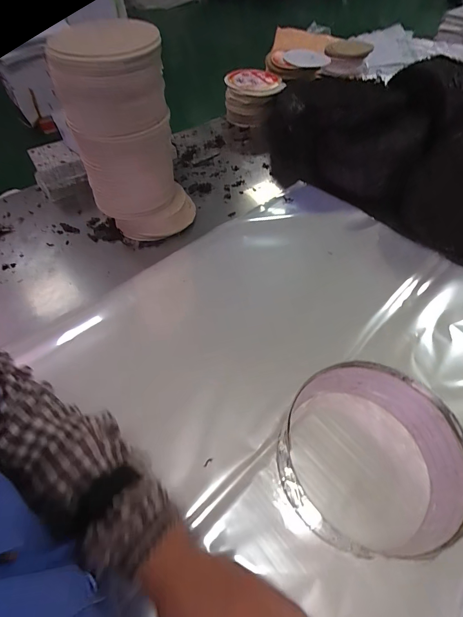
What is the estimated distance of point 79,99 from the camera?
0.480m

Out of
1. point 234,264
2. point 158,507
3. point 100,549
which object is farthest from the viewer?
point 234,264

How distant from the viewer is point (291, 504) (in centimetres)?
38.9

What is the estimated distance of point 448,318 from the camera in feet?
1.751

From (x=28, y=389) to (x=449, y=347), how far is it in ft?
1.875

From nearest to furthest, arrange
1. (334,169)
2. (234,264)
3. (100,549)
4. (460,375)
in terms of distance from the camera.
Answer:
(100,549), (460,375), (234,264), (334,169)

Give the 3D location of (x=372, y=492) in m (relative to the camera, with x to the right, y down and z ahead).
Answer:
(0.183, 0.239, 0.422)

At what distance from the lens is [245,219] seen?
69.9cm

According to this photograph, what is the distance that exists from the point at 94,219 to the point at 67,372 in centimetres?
35.9

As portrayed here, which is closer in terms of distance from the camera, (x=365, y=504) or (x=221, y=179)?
(x=365, y=504)

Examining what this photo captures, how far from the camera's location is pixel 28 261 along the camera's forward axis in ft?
2.141

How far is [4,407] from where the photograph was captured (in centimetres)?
29.1

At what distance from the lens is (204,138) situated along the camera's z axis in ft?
2.986

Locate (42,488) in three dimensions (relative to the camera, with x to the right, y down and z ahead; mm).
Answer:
(-158, 151, 271)

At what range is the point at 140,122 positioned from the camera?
1.582 feet

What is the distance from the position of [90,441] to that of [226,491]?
0.615ft

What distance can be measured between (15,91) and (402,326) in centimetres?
248.7

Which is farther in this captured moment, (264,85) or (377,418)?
(264,85)

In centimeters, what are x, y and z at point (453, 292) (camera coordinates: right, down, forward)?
(38.6, -2.7, 56.3)

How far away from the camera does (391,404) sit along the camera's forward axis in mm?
432

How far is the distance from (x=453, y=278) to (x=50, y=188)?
854 millimetres

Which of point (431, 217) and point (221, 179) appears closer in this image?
point (431, 217)

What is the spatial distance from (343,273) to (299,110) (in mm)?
444
